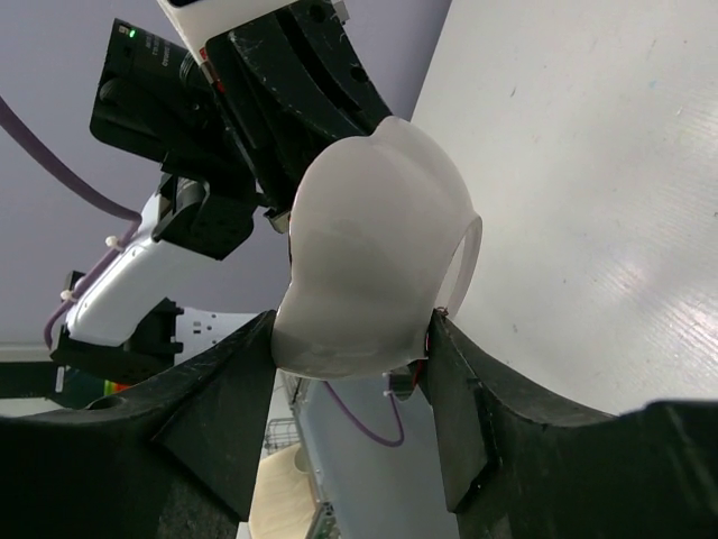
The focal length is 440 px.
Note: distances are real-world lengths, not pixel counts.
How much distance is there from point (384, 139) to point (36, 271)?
0.81 m

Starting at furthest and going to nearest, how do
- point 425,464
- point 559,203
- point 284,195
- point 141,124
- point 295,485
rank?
1. point 295,485
2. point 425,464
3. point 559,203
4. point 141,124
5. point 284,195

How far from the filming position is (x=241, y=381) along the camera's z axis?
0.351 feet

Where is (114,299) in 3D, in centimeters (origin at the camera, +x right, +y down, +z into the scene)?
(-22.8, 2.9, 39.5)

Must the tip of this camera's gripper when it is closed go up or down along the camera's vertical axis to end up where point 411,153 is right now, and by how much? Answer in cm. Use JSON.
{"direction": "up", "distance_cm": 5.5}

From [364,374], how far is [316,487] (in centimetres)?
95.1

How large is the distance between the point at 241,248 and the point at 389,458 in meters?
0.45

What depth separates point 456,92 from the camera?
0.64 meters

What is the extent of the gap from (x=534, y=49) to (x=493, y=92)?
72 millimetres

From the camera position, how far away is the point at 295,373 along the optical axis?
141mm

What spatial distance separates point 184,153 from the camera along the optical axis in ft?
0.92

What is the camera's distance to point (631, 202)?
38.8 cm

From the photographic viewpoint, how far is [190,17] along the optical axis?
0.18 meters

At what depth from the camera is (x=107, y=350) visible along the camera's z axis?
0.44 meters

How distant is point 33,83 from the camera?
589 millimetres

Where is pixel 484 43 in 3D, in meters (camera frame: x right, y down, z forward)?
(0.156, -0.300, 0.588)

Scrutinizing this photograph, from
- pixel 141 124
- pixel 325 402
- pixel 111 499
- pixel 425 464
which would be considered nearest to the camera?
pixel 111 499

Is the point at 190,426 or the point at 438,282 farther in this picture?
the point at 438,282

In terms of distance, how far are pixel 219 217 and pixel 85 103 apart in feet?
1.50

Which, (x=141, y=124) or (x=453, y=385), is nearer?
(x=453, y=385)

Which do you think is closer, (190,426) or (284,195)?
(190,426)

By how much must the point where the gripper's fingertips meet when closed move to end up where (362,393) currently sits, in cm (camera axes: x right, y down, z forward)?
(-0.4, 21.7, 67.3)

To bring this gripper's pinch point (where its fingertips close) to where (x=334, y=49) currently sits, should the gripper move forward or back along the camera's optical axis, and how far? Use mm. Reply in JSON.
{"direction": "forward", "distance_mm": 48}

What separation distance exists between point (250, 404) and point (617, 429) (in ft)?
0.31

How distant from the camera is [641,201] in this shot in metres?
0.38

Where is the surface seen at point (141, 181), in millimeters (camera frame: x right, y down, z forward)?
(-361, -137, 700)

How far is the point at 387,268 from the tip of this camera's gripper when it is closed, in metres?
0.03
